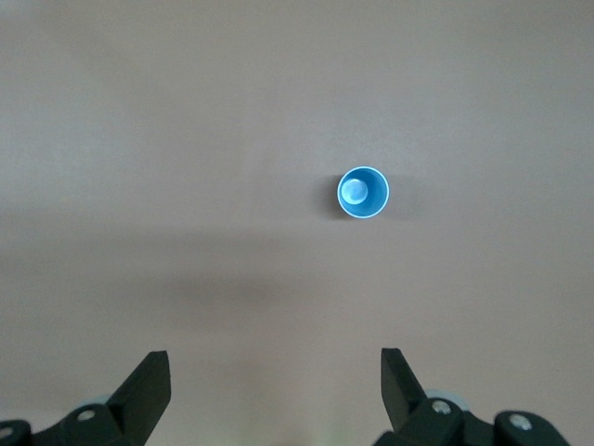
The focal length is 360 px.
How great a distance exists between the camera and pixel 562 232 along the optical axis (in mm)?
644

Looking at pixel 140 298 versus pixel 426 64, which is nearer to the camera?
pixel 426 64

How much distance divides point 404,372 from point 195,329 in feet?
2.06

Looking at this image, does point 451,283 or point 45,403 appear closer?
point 451,283

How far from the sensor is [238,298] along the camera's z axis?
679 mm

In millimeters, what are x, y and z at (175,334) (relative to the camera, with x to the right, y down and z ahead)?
(-238, 211, 690)

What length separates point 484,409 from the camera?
0.69 m

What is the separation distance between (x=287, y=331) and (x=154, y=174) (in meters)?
0.38

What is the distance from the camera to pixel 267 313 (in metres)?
0.68

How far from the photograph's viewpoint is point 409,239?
657 mm

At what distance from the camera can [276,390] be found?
2.285 ft

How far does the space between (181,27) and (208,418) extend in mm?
738

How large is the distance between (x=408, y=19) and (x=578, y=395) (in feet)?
2.50

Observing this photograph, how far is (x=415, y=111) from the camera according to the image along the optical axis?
2.076 feet

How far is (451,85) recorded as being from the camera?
62.5 centimetres

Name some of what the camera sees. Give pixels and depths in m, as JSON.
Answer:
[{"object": "cup", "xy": [363, 193], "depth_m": 0.639}]

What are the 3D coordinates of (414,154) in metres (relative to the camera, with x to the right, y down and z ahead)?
(0.206, -0.125, 0.641)
